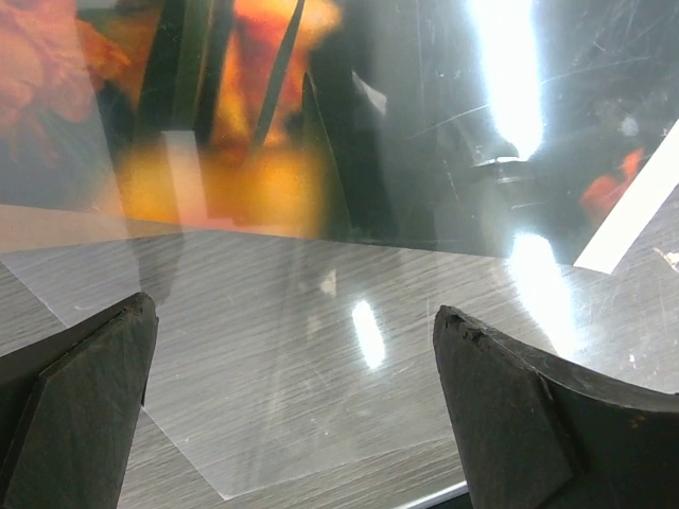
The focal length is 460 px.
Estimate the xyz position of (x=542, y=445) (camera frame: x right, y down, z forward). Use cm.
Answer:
(3.7, 3.5, 8.6)

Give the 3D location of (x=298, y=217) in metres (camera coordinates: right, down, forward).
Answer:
(-0.013, -0.012, 0.149)

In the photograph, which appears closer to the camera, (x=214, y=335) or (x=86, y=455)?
(x=86, y=455)

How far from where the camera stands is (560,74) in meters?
0.142

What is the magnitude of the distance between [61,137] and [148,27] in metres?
0.038

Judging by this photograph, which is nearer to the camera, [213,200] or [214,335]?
[213,200]

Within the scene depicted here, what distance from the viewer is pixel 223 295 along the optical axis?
160 mm

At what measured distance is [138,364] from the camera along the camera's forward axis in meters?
0.127

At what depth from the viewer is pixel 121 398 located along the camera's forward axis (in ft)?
0.379

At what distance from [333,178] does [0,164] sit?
9.4 cm

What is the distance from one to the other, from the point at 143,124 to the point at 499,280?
0.467 feet

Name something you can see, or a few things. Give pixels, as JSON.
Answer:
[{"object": "clear sheet", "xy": [281, 362]}]

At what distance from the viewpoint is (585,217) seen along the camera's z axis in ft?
0.586

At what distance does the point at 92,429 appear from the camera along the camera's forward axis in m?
0.100

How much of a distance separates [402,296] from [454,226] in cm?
3.4

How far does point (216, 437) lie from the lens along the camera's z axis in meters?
0.195

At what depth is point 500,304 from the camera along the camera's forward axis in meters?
0.195

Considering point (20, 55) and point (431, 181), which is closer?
point (20, 55)
